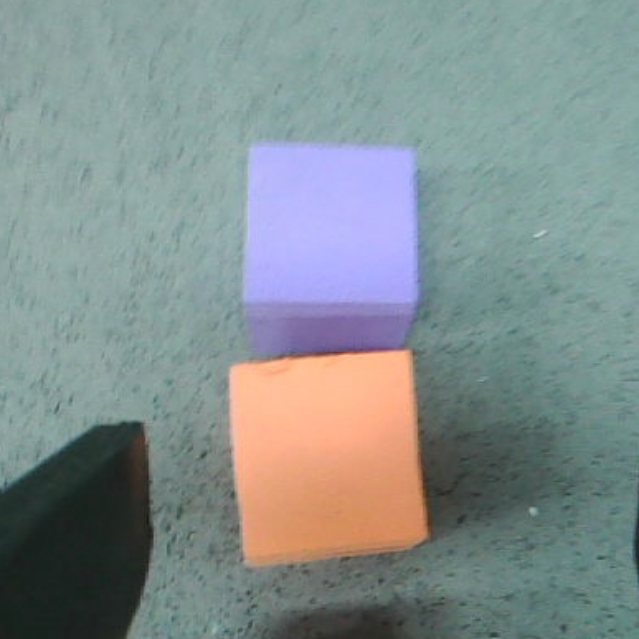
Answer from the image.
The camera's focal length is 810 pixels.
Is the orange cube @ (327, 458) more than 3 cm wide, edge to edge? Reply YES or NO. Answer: YES
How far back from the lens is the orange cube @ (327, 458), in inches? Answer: Approx. 10.2 in
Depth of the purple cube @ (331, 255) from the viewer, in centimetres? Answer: Approx. 28.4 cm
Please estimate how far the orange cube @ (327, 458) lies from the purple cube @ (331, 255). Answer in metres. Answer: Approx. 0.070 m
